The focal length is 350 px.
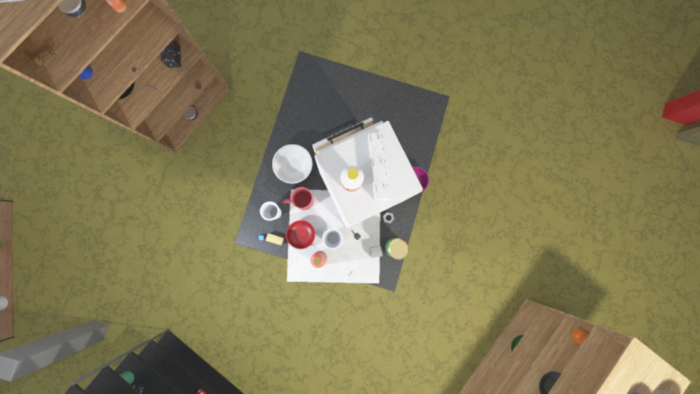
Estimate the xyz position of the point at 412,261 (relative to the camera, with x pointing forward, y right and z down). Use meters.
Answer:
(2.197, 0.389, 0.404)

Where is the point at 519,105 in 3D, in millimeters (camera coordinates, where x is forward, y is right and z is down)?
(2324, 1121, -603)

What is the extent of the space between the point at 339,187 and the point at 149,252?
5.456 feet

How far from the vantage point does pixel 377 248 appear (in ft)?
4.401

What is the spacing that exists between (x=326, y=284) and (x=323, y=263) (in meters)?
0.969

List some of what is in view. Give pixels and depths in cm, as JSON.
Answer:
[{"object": "bowl", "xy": [292, 163], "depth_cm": 140.3}, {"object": "bottle", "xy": [319, 259], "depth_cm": 121.5}, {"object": "box", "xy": [379, 166], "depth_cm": 103.8}]

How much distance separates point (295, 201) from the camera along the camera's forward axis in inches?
54.63

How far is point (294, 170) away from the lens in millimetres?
1401

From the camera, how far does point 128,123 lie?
1.754 metres

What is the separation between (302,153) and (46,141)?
1914 millimetres

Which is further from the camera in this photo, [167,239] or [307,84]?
[167,239]

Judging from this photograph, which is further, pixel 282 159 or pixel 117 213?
pixel 117 213

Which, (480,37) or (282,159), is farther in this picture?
(480,37)

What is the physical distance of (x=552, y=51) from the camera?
237.1cm

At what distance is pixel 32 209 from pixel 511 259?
9.827 feet

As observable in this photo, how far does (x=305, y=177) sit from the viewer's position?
1.356m

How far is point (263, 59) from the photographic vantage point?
2.306 meters

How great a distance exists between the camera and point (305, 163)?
1399 millimetres
